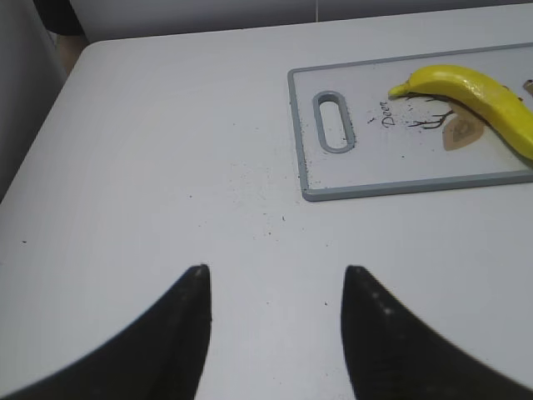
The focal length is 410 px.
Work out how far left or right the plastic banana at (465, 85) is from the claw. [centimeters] 21.5 centimeters to the right or so.
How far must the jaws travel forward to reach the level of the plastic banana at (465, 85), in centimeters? About 37.3 centimeters along the axis.
